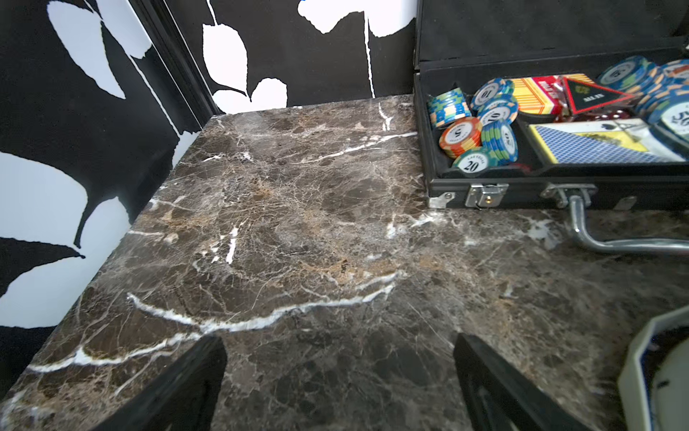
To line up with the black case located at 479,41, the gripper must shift right.
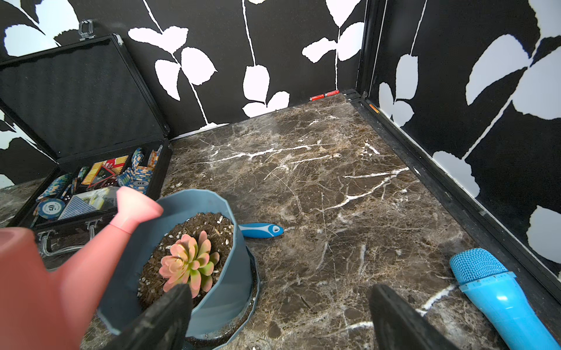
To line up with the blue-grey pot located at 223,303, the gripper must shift left.
